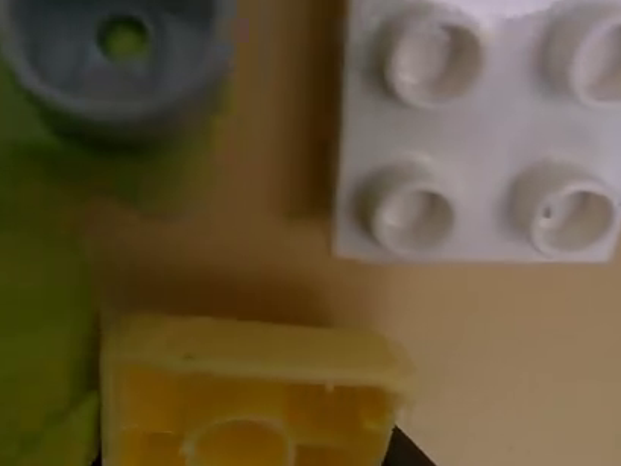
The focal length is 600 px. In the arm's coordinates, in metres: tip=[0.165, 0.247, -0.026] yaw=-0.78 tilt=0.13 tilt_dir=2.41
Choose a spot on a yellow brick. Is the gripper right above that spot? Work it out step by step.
Yellow brick: pixel (239, 454)
Where the gripper would land: (228, 433)
Gap right in the picture: about 0.004 m
Gap up in the picture: about 0.019 m (as if seen from straight overhead; perspective puts the point's pixel below the landing spot)
Picture right, in the arm's axes = (cos(yaw), sin(yaw)) = (cos(-0.78), sin(-0.78)) = (0.711, -0.703)
Picture up, in the arm's axes = (-sin(yaw), cos(yaw)) = (0.703, 0.711)
Move = gap right * picture right + gap up * picture up = 0.004 * (0.711, -0.703) + 0.019 * (0.703, 0.711) = (0.016, 0.011) m
Goal = tip + move = (0.165, 0.247) + (0.016, 0.011) = (0.181, 0.258) m
Distance to move = sqrt(0.016^2 + 0.011^2) = 0.019 m
Lined up (within 0.02 m)? 0.019 < 0.02, so yes
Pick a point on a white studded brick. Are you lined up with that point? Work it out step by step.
White studded brick: pixel (501, 76)
Where the gripper would land: (228, 433)
Gap right in the picture: about 0.028 m
Gap up in the picture: about 0.060 m
Picture right, in the arm's axes = (cos(yaw), sin(yaw)) = (cos(-0.78), sin(-0.78)) = (0.711, -0.703)
Picture up, in the arm's axes = (-sin(yaw), cos(yaw)) = (0.703, 0.711)
Move = gap right * picture right + gap up * picture up = 0.028 * (0.711, -0.703) + 0.060 * (0.703, 0.711) = (0.062, 0.023) m
Goal = tip + move = (0.165, 0.247) + (0.062, 0.023) = (0.227, 0.270) m
Distance to move = sqrt(0.062^2 + 0.023^2) = 0.066 m
Lined up (within 0.02 m)? 0.066 >= 0.02, so no
